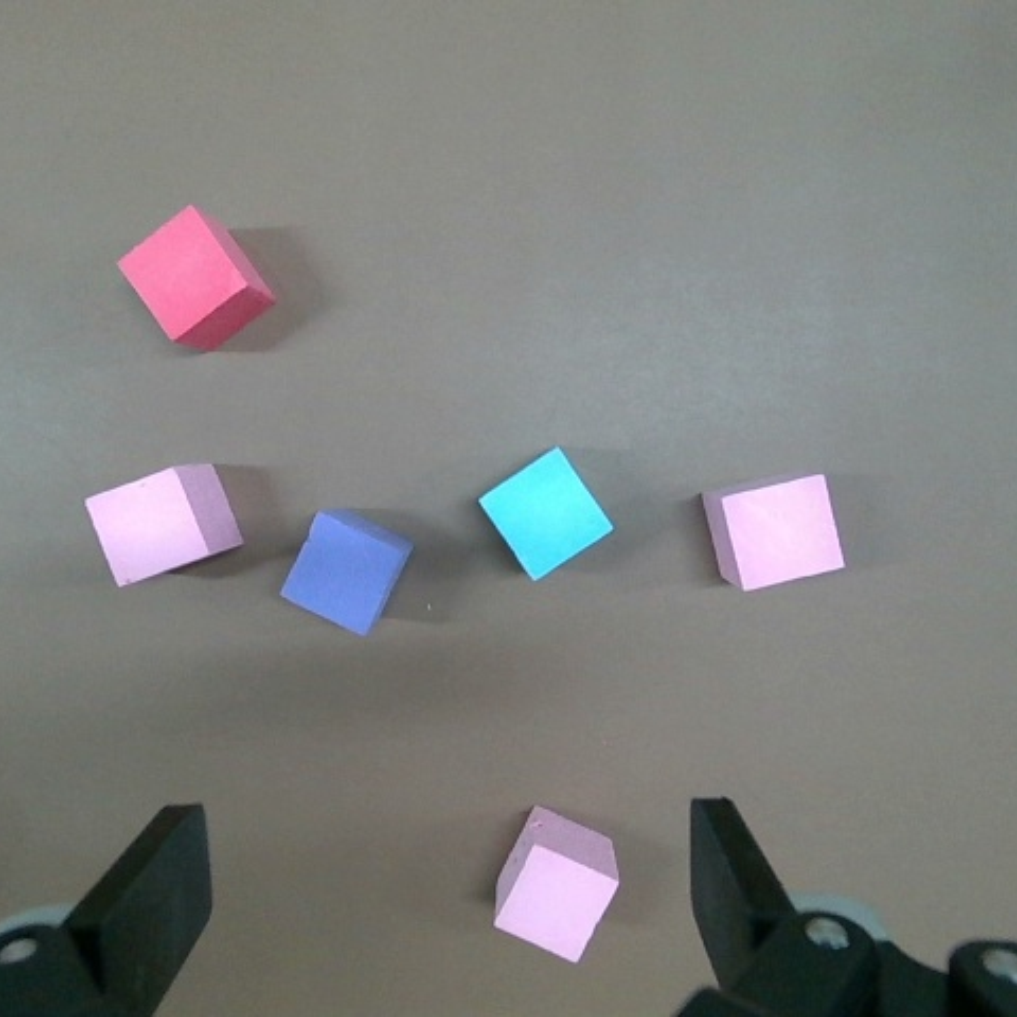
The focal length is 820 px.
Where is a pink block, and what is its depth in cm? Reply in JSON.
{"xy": [558, 888], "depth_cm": 51.2}
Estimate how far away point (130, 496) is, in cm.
50.5
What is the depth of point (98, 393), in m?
0.56
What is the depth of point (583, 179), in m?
0.54
